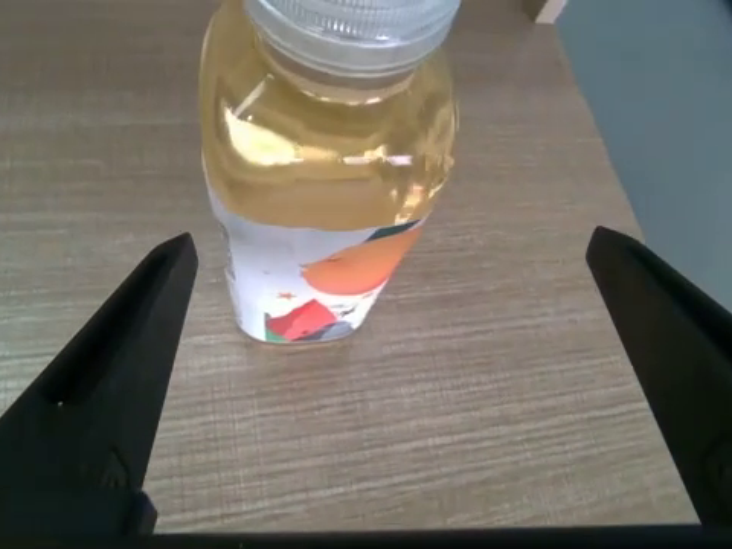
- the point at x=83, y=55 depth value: 25.5 centimetres
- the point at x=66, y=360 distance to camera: 7.7 centimetres
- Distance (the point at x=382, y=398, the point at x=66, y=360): 16.2 centimetres
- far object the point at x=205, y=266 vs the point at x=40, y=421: The point at x=205, y=266
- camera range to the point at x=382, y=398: 22.4 centimetres
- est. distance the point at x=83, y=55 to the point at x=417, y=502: 27.4 centimetres
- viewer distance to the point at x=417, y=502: 21.1 centimetres
